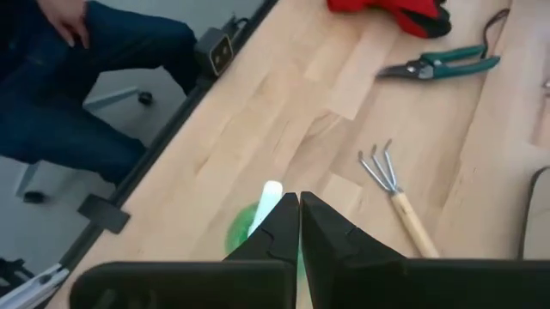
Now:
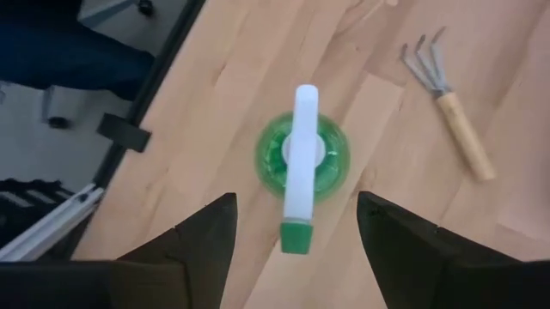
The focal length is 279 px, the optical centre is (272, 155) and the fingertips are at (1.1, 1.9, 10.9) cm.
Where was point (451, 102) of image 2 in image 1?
[402, 201]
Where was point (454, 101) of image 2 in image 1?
[404, 201]
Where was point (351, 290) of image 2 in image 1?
out of view
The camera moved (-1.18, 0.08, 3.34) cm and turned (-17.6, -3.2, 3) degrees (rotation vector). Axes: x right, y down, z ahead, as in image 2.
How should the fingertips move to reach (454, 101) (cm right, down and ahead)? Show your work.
Match in image 1: (404, 201)
Lens distortion: small
Corrected for the turn = (404, 201) rotated by (17.6, 3.2, -3) degrees = (424, 107)
Shift in x = 424 − 454 = -30 px
Pixels from centre = 424 − 272 = 152 px
Depth = (focal length × move right − pixels from centre × move ahead) / shift = (279 × (-1.18) − 152 × 3.34) / (-30) = (-329.22 − 507.68) / (-30) = -836.9 / (-30) = 27.9 cm
Right of the camera ≈ 18.4 cm
Down from the camera ≈ -5.5 cm
From the fingertips = (right, down, depth) − fingertips = (18.4, -5.5, 27.9) − (1.1, 1.9, 10.9) = (17.3, -7.4, 17.0) cm
Between the fingers? no
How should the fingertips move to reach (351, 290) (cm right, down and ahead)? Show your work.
Match in image 1: out of view, so can't triangulate
Depth ≈ 28.3 cm
Right of the camera = (x − centre x) × depth / focal length = (351 − 272) × 28.3 / 279 = 8.0 cm
Down from the camera = (y − centre y) × depth / focal length = (290 − 155) × 28.3 / 279 = 13.7 cm
From the fingertips = (right, down, depth) − fingertips = (8.0, 13.7, 28.3) − (1.1, 1.9, 10.9) = (6.9, 11.8, 17.4) cm
Between the fingers? no
